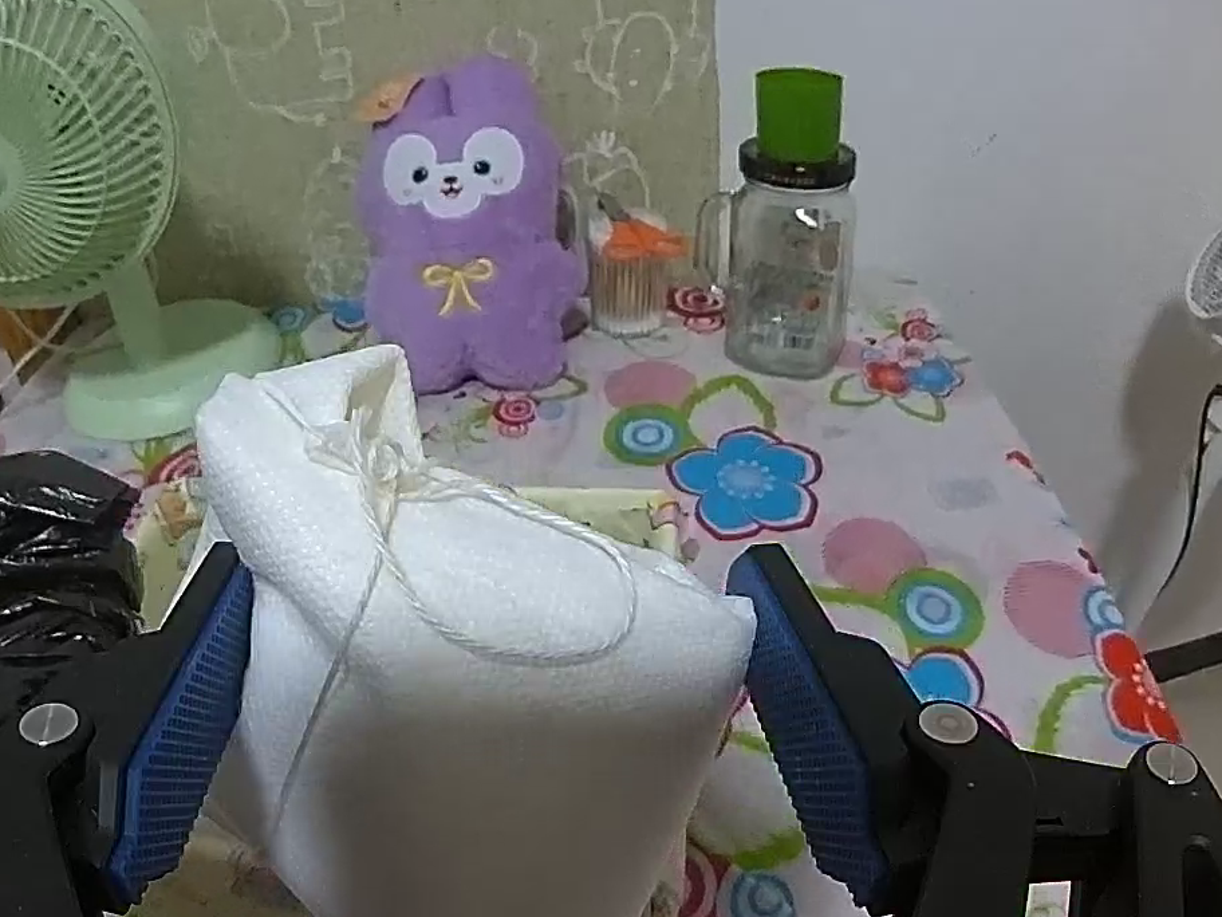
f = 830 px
(1) When rendering a z-buffer whose values increase with distance from the camera, which has the smaller value, the purple plush or the white cloth pouch?
Solution: The white cloth pouch
(2) Once the picture is rotated 180 degrees, which would have the smaller top-origin y pixel value, the white cloth pouch or the purple plush?
Solution: The white cloth pouch
(3) For an observer way out past the purple plush and the white cloth pouch, facing the camera, which would be the foreground object, the purple plush or the white cloth pouch?
Solution: The purple plush
(4) If y grows downward from the top of the photo, does the white cloth pouch have a smaller y than the purple plush?
Solution: No
